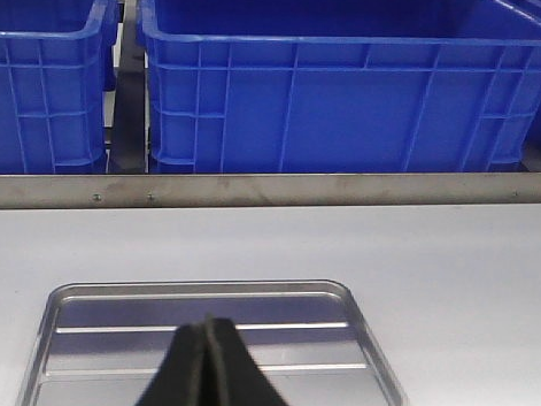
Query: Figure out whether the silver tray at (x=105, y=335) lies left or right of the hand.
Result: Left.
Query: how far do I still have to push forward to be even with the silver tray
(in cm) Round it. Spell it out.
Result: Twenty-five centimetres.
